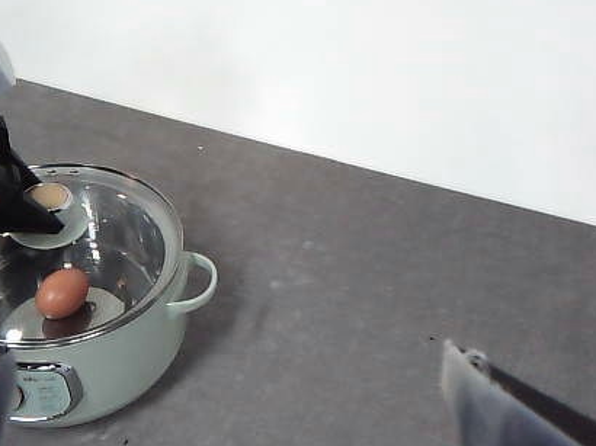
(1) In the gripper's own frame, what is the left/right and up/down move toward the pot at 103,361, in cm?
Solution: 11.6 cm left, 22.3 cm down
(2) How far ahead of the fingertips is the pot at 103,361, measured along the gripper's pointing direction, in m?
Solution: approx. 0.357 m
